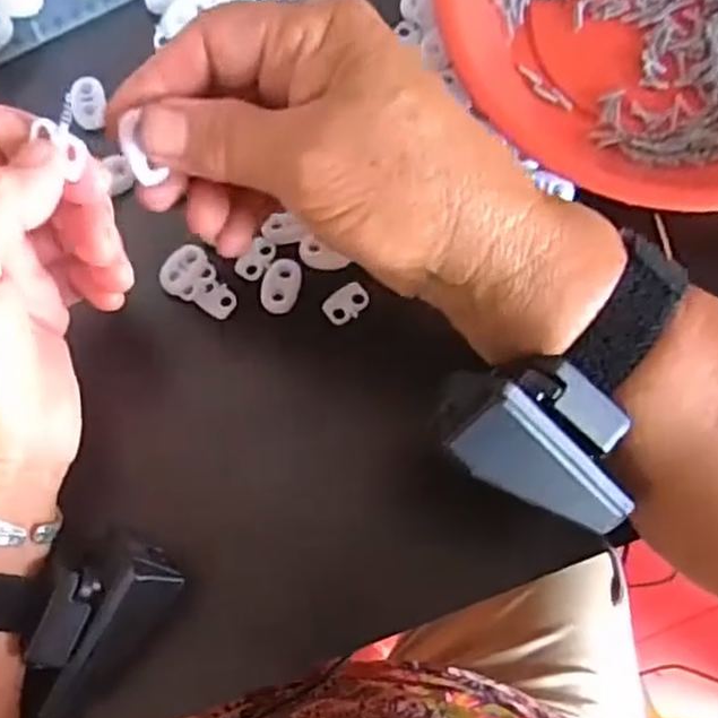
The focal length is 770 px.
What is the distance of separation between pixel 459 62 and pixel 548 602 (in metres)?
0.35

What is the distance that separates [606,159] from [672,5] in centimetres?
7.3

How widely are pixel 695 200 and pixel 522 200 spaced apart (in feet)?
0.38

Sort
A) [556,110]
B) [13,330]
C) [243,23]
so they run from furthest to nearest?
[556,110] > [243,23] > [13,330]

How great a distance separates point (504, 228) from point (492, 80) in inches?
5.17

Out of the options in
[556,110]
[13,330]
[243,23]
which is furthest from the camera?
[556,110]

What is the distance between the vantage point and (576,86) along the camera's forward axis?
1.221ft

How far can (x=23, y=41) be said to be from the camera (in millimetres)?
358

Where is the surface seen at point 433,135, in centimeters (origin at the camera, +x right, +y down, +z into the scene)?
(1.8, -6.0, 24.6)

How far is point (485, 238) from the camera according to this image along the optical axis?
9.85 inches

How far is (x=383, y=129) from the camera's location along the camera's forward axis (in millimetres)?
245

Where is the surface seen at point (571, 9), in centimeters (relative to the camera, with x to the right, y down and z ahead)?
(8.3, -13.8, 38.2)

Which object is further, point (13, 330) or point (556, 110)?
point (556, 110)

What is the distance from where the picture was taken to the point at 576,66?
375mm

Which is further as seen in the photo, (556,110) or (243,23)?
(556,110)

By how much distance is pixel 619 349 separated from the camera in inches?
10.08

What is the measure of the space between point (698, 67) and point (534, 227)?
0.17m

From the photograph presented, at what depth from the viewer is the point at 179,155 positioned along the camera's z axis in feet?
0.86

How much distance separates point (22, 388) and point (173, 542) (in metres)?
0.17

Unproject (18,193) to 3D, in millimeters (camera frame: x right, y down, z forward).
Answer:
(-100, -46, 226)

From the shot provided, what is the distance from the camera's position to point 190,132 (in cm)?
25.9

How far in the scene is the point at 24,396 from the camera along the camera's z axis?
23.1cm
